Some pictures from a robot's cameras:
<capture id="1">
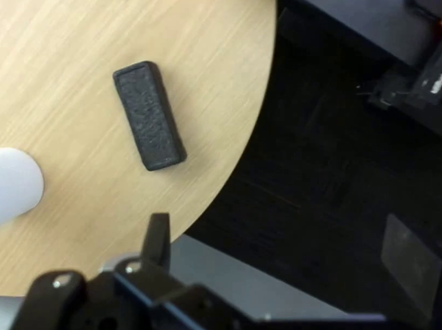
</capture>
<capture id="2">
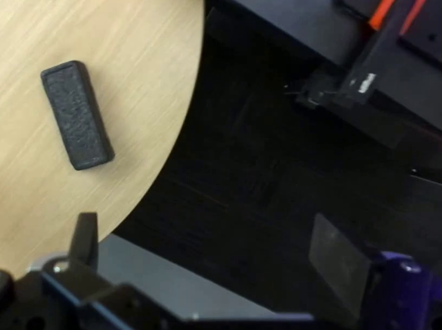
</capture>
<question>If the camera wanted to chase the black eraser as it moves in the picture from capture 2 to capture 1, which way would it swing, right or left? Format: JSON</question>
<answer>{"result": "right"}</answer>
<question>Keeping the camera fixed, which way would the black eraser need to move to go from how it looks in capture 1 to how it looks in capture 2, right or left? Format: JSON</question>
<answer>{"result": "left"}</answer>
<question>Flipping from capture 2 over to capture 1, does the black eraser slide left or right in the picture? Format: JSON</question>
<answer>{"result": "right"}</answer>
